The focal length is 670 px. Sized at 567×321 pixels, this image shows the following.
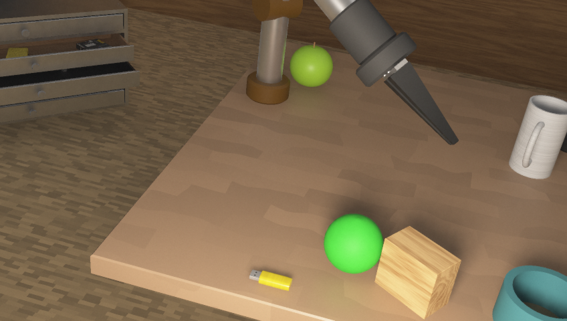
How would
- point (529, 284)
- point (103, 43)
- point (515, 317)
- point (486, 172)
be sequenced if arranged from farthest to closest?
point (103, 43), point (486, 172), point (529, 284), point (515, 317)

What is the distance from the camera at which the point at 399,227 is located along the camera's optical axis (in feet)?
2.935

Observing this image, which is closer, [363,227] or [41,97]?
[363,227]

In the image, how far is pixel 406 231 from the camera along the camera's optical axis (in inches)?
30.58

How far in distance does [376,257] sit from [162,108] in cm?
214.0

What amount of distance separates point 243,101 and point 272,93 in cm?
5.5

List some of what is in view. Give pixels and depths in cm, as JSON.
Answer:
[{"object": "ball", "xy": [353, 243], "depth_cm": 76.1}, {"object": "block", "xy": [417, 271], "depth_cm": 73.6}, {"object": "mug", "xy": [539, 137], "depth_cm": 101.2}, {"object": "plug", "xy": [271, 279], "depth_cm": 76.3}]

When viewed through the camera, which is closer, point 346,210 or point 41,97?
point 346,210

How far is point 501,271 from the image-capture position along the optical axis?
2.748ft

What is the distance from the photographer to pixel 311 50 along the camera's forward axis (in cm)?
120.9

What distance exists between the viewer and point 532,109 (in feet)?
3.311

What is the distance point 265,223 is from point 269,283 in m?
0.123

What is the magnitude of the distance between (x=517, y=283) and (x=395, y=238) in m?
0.153

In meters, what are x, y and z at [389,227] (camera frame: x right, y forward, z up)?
(0.142, 0.892, -0.090)

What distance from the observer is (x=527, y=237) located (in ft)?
2.976

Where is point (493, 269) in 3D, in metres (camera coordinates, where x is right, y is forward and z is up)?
(0.265, 0.841, -0.137)

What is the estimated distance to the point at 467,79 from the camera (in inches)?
53.63

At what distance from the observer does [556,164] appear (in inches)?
43.02
